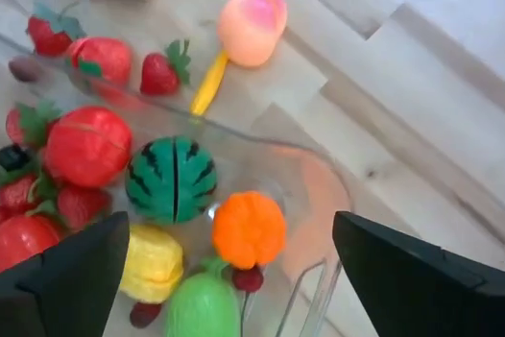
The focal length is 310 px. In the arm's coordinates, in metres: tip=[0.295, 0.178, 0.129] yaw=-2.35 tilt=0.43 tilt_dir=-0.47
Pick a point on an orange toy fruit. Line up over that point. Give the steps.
Orange toy fruit: pixel (249, 227)
Where the gripper would land: (248, 207)
Gap right in the picture ≈ 0.001 m
Gap up in the picture ≈ -0.013 m
Picture right, in the arm's axes = (cos(yaw), sin(yaw)) = (cos(-2.35), sin(-2.35)) = (-0.703, -0.711)
Picture up, in the arm's axes = (-sin(yaw), cos(yaw)) = (0.711, -0.703)
Move = gap right × picture right + gap up × picture up = 0.001 × (-0.703, -0.711) + (-0.013) × (0.711, -0.703) = (-0.010, 0.008) m
Goal = tip + move = (0.295, 0.178) + (-0.010, 0.008) = (0.285, 0.186) m
Distance to move = √((-0.010)² + 0.008²) = 0.013 m
Lined up already (within 0.02 m)? 0.013 < 0.02, so yes
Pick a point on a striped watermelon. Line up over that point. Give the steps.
Striped watermelon: pixel (170, 177)
Where the gripper would land: (248, 207)
Gap right in the picture ≈ -0.047 m
Gap up in the picture ≈ 0.019 m
Picture right, in the arm's axes = (cos(yaw), sin(yaw)) = (cos(-2.35), sin(-2.35)) = (-0.703, -0.711)
Picture up, in the arm's axes = (-sin(yaw), cos(yaw)) = (0.711, -0.703)
Move = gap right × picture right + gap up × picture up = -0.047 × (-0.703, -0.711) + 0.019 × (0.711, -0.703) = (0.047, 0.020) m
Goal = tip + move = (0.295, 0.178) + (0.047, 0.020) = (0.342, 0.198) m
Distance to move = √(0.047² + 0.020²) = 0.051 m
Lined up already (within 0.02 m)? 0.051 ≥ 0.02, so no
